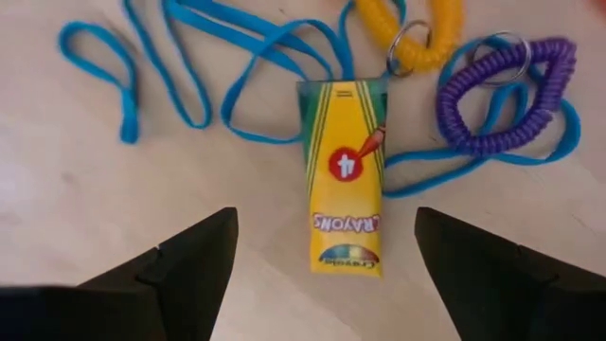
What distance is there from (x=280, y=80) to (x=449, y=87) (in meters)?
0.08

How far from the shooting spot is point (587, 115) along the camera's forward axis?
0.442ft

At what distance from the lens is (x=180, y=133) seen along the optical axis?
0.17 m

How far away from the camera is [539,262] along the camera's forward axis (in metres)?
0.07

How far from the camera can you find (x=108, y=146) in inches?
6.84

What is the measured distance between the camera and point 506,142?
0.422ft

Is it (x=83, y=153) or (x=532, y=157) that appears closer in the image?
(x=532, y=157)

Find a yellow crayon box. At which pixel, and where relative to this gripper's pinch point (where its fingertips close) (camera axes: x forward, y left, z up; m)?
(346, 175), offset (0.025, -0.009, 0.016)

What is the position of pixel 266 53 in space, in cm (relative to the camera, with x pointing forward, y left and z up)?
(14.8, 1.7, 5.6)

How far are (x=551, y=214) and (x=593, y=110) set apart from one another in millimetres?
50

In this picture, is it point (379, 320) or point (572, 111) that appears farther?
point (379, 320)

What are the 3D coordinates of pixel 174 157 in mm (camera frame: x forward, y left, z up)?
(169, 71, 7)

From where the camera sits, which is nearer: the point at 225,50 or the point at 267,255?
the point at 225,50

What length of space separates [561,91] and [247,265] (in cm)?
17.1

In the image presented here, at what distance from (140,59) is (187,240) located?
0.408 feet

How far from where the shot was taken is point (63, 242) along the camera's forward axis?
194mm

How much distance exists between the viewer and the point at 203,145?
165mm

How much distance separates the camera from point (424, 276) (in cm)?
16.3
